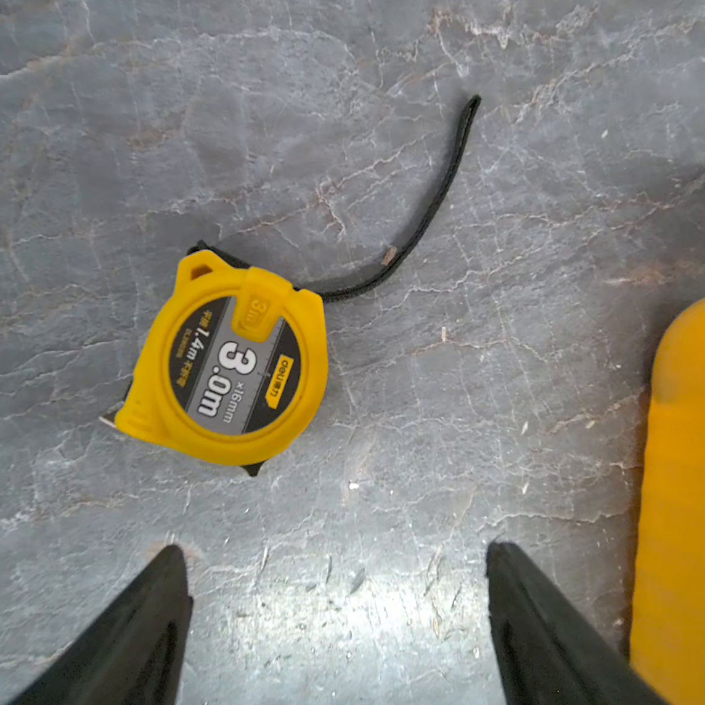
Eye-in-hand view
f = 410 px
Determine whether the gripper is lined up with the clip-up tape measure near column 230, row 371 to a tolerance of 2 centimetres. No.
The clip-up tape measure near column 230, row 371: how far in front of the fingers, along the direction the hand points? Give it in centimetres. Number only. 4.8
